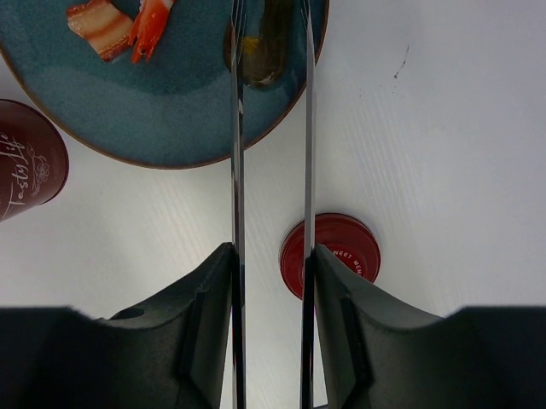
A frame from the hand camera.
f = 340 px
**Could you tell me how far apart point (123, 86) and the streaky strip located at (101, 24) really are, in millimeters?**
Around 40 millimeters.

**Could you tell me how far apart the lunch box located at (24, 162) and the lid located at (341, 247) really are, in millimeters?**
Around 230 millimeters.

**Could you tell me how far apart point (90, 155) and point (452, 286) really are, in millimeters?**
Around 332 millimeters.

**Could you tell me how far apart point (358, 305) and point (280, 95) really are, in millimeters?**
Around 178 millimeters.

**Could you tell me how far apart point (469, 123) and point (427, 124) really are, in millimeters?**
Around 33 millimeters.

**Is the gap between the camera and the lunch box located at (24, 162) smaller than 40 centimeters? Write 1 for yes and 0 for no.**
1

